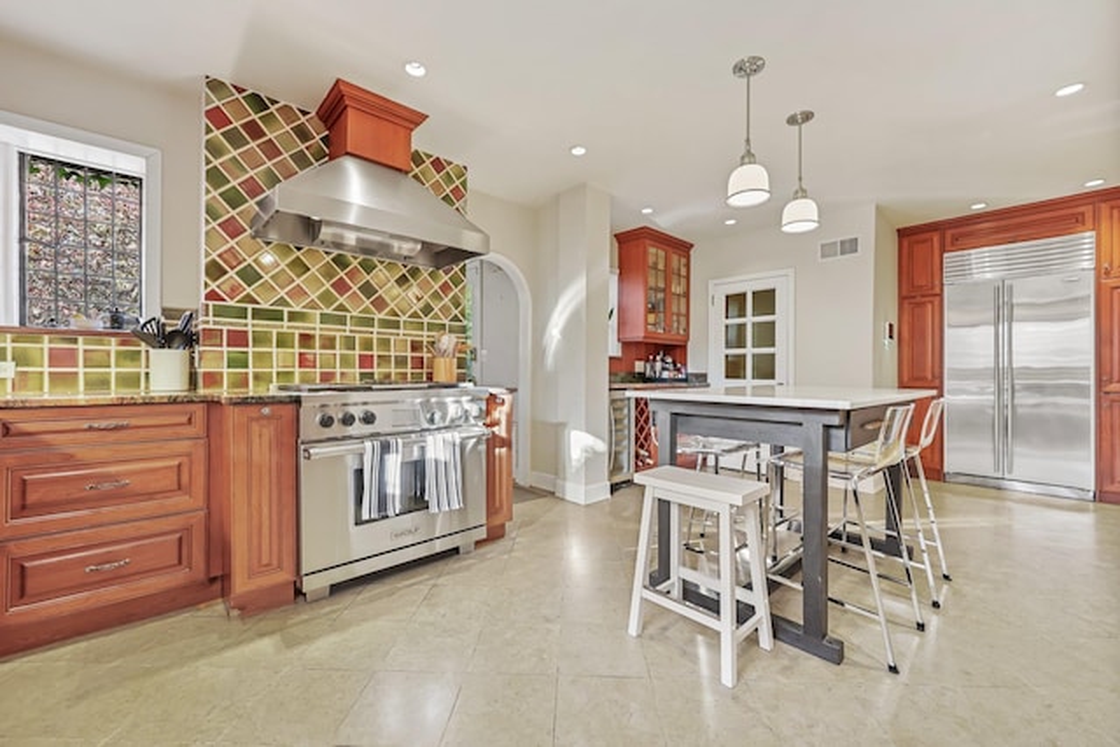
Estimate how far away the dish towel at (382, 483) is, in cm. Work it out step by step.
Edges: (383, 438), (382, 518)
True size ≈ 38.2 cm
Apparent size = √((383 - 382)² + (518 - 438)²) = 80 px
Focal length ≈ 470 px
Distance from the camera = focal length × true size / apparent size = 470 × 38.2 / 80 = 224.4 cm
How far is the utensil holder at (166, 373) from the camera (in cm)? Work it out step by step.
Edges: (168, 348), (168, 393)
True size ≈ 22.0 cm
Apparent size = 393 - 348 = 45 px
Distance from the camera = focal length × true size / apparent size = 470 × 22.0 / 45 = 229.8 cm
